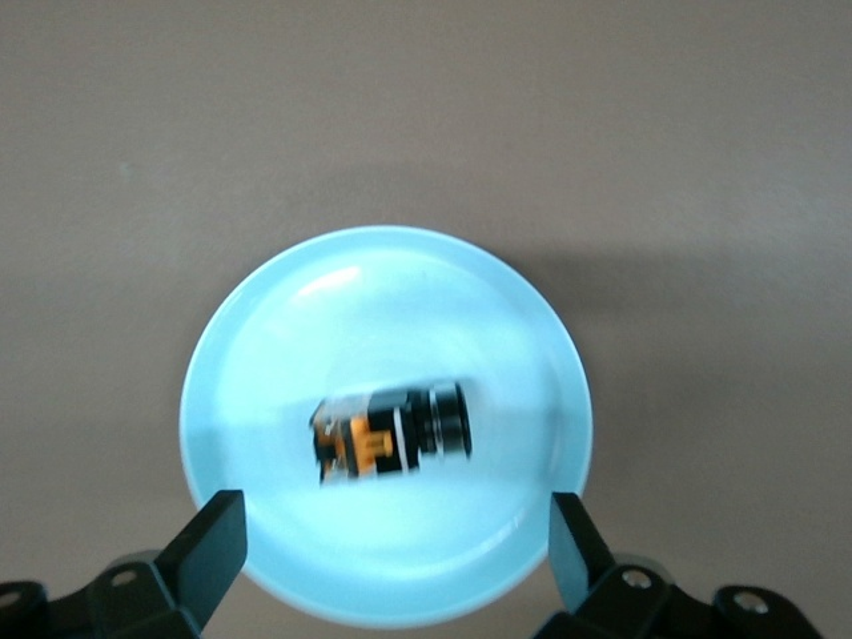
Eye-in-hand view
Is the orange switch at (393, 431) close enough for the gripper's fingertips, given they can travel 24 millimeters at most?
no

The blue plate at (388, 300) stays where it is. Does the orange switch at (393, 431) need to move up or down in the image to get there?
up

